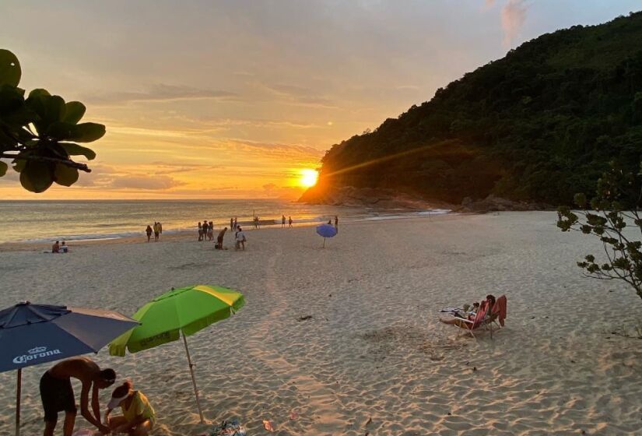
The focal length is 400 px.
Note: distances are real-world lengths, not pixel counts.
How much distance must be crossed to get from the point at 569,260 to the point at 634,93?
78864 mm

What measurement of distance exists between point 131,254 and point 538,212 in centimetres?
5248

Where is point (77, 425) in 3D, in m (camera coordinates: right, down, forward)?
(-3.27, 2.78, 5.35)

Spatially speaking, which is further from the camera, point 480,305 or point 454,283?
point 454,283

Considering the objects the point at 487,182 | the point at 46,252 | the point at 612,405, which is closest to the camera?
the point at 612,405

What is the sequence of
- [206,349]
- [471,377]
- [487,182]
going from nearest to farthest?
1. [471,377]
2. [206,349]
3. [487,182]

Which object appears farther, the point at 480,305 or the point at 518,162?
the point at 518,162

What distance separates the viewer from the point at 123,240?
33.8 metres

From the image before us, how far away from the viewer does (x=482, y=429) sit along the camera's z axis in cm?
483

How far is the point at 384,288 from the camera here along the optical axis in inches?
500

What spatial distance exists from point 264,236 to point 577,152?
6336cm

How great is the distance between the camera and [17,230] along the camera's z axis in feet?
157

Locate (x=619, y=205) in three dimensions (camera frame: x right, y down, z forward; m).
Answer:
(4.86, -0.20, 6.50)

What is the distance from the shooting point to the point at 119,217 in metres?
75.6

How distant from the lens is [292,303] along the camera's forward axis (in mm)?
11359

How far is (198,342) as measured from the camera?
329 inches

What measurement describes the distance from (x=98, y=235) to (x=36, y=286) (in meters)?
27.6

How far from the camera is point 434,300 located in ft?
36.1

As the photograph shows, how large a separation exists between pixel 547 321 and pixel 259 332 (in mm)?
6287

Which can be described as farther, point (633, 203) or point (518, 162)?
point (518, 162)

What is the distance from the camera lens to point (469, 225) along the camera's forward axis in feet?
123

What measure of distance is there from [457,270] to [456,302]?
4.71m

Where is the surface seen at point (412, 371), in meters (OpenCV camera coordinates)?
(1.50, 2.54, 6.58)
